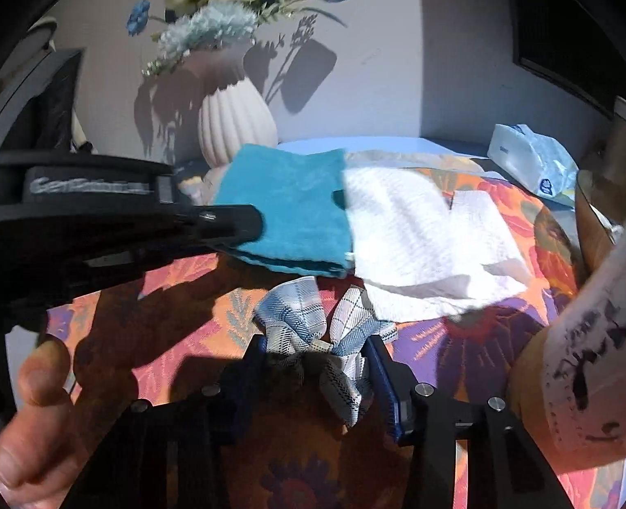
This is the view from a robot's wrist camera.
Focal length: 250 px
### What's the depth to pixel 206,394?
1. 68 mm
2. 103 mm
1.

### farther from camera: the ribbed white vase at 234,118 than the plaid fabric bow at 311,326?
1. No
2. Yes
2.

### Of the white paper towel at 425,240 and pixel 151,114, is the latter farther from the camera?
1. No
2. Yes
2.

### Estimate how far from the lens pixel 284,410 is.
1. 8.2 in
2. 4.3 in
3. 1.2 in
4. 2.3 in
2.

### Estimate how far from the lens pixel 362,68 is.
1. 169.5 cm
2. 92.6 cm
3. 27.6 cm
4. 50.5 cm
3.

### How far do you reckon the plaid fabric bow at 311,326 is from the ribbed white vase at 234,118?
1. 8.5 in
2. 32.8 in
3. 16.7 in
1.

